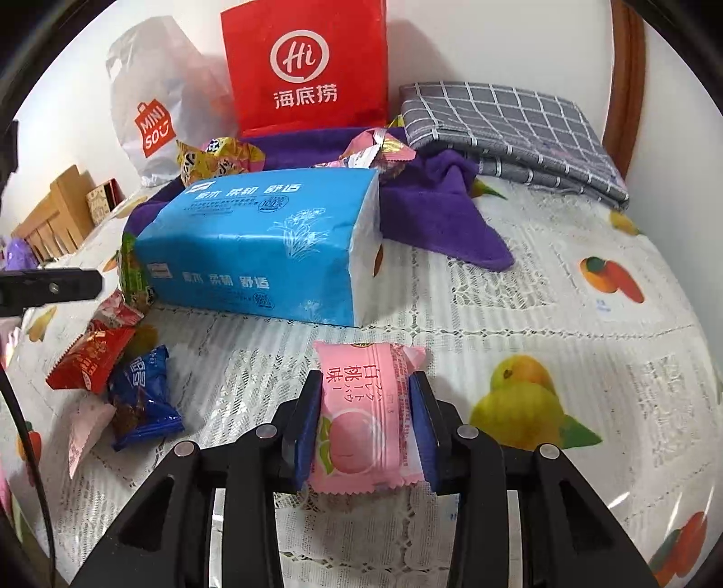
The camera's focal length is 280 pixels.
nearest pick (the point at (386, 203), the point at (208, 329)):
The point at (208, 329)
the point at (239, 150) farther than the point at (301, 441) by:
188 mm
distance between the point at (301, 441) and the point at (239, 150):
318 mm
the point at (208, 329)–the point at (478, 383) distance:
160 mm
